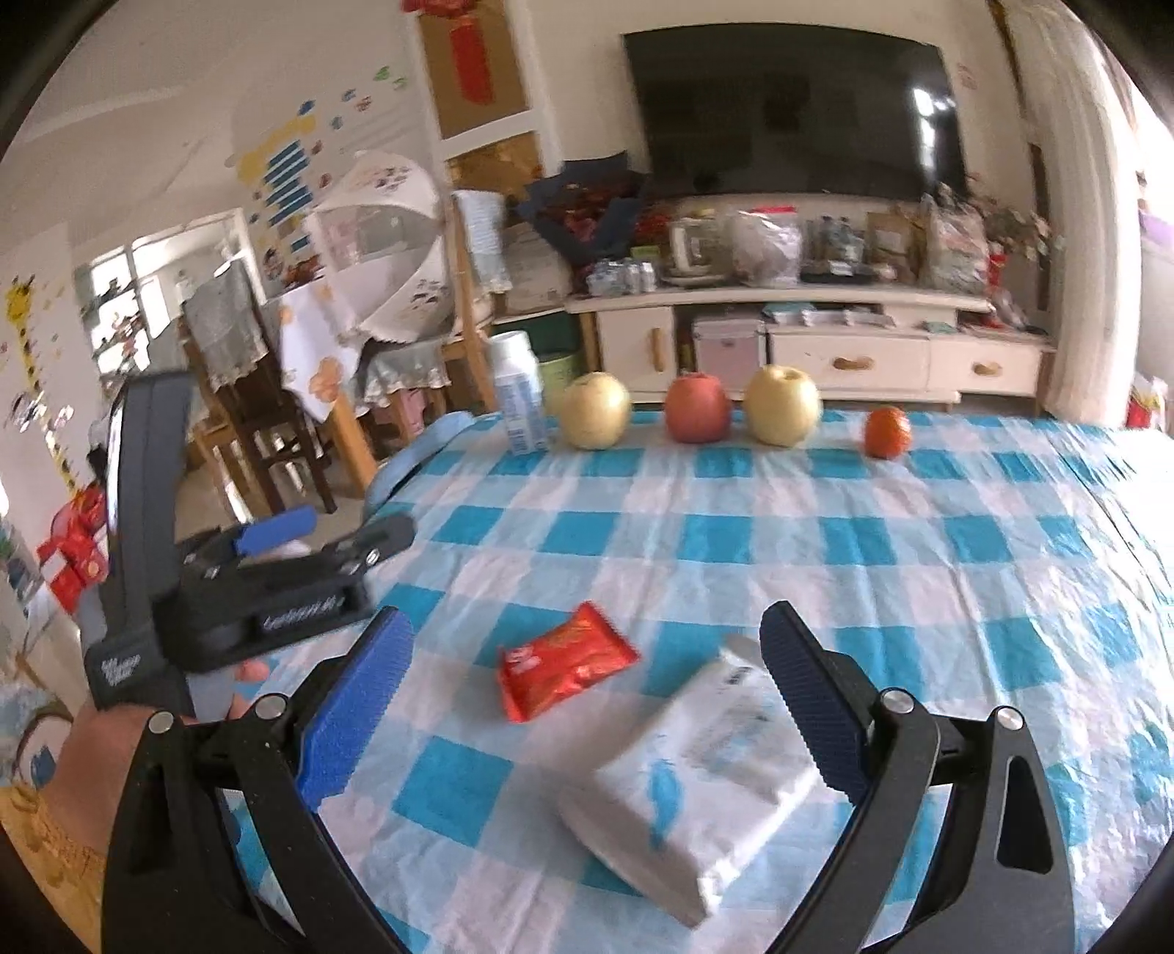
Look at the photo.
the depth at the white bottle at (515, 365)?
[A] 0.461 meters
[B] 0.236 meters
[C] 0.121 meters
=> A
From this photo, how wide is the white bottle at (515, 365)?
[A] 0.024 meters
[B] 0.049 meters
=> B
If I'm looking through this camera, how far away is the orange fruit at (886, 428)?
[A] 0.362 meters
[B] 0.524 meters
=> A
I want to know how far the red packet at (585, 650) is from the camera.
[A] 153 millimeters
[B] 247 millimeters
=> B
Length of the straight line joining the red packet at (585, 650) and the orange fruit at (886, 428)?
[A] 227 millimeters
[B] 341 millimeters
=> B
